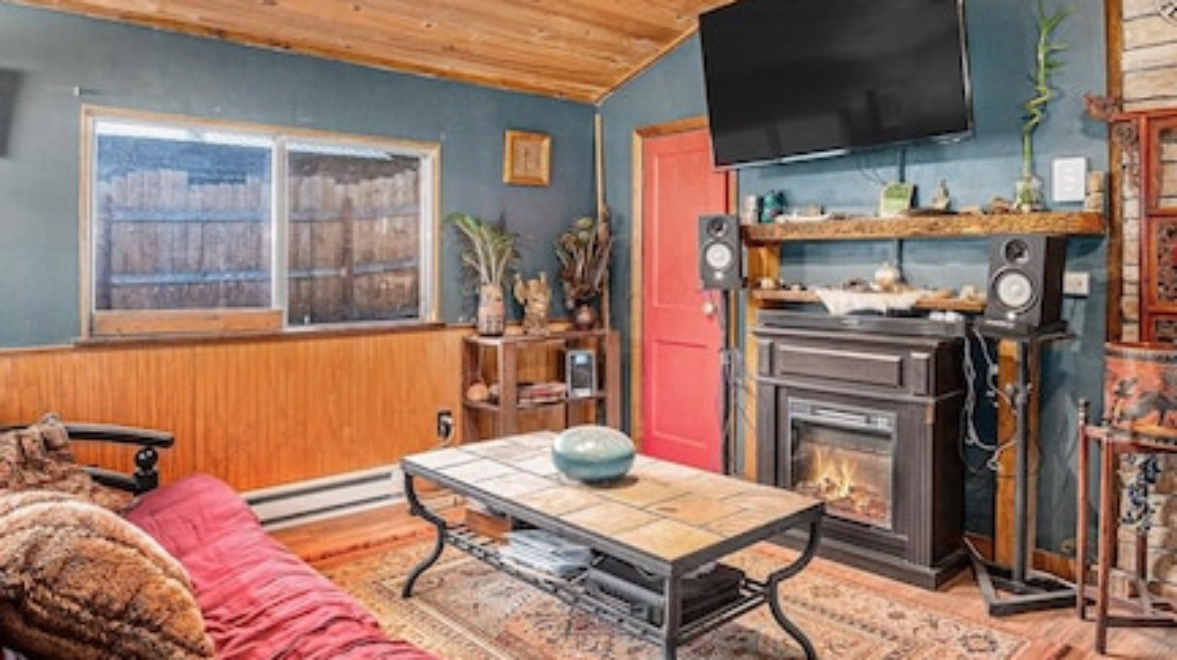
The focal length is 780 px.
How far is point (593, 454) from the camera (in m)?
2.496
